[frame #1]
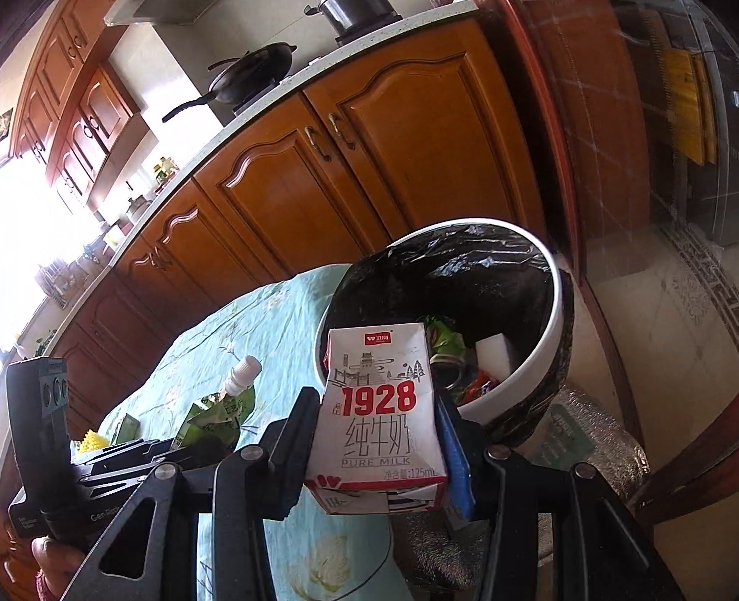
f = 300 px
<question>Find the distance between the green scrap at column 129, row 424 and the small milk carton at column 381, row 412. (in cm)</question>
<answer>56.0</answer>
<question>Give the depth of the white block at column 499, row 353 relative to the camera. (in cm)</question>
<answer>25.3</answer>
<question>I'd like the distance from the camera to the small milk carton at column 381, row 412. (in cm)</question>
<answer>10.4</answer>
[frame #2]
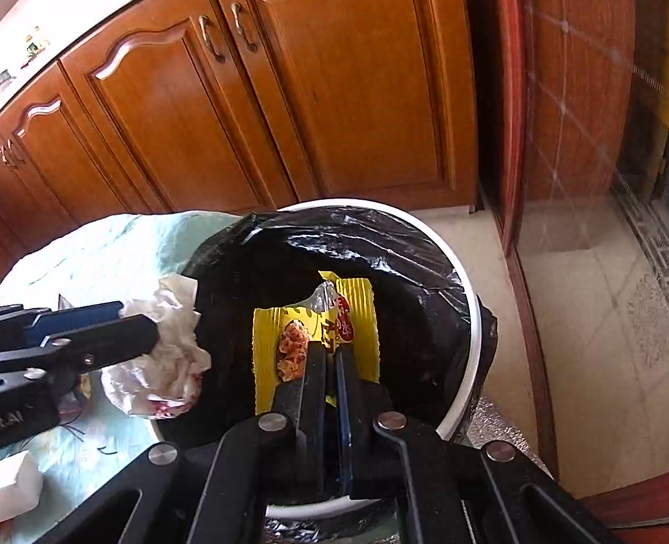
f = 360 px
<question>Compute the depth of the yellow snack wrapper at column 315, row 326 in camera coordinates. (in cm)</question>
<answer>13.4</answer>
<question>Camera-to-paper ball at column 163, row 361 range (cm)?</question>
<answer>14.9</answer>
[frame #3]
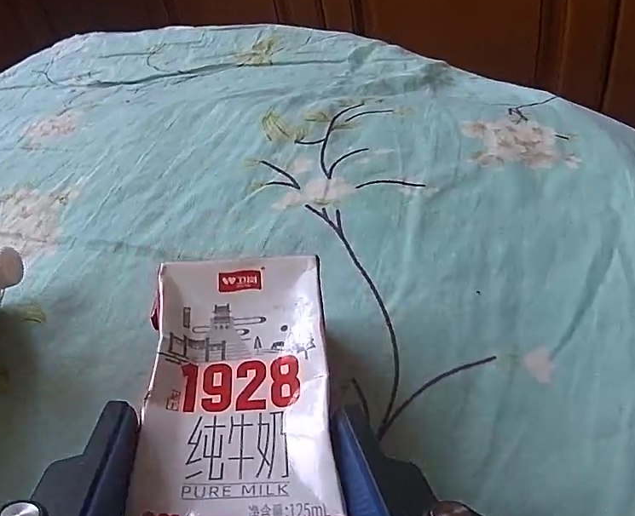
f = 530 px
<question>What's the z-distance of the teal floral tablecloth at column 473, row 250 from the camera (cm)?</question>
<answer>18.5</answer>
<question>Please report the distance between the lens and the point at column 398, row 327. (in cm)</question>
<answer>16.8</answer>
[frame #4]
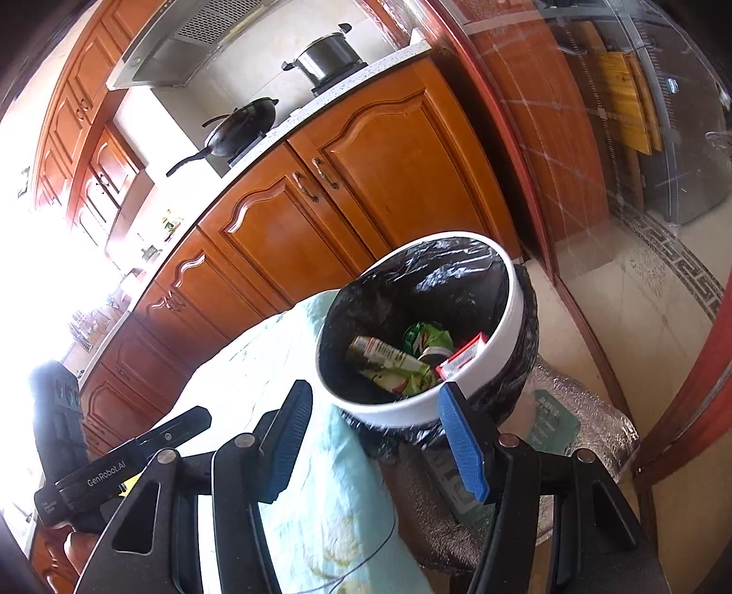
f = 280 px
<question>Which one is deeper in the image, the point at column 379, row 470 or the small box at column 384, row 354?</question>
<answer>small box at column 384, row 354</answer>
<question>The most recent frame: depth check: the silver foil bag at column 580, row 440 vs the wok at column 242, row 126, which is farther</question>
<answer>wok</answer>
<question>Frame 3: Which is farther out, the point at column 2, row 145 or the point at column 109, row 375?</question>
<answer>point at column 2, row 145</answer>
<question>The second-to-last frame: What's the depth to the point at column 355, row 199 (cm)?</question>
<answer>20.8</answer>
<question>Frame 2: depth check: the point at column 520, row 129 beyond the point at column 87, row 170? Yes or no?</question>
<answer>No</answer>
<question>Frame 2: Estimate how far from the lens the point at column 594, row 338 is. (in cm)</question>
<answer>34.8</answer>
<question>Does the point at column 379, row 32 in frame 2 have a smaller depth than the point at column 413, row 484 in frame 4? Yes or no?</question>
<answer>No</answer>
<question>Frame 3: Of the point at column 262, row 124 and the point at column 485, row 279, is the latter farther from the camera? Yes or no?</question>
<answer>No</answer>
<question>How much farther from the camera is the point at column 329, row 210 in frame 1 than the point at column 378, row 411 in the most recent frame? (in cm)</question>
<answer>66.0</answer>
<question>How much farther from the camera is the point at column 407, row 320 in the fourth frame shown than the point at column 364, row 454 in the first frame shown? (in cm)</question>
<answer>25.4</answer>
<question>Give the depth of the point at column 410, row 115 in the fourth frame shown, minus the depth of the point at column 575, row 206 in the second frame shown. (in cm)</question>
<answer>20.6</answer>
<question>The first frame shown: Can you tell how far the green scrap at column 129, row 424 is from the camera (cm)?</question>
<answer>39.1</answer>
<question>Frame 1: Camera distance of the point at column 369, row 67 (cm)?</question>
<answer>54.8</answer>
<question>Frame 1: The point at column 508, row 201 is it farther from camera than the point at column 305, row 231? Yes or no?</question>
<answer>No</answer>
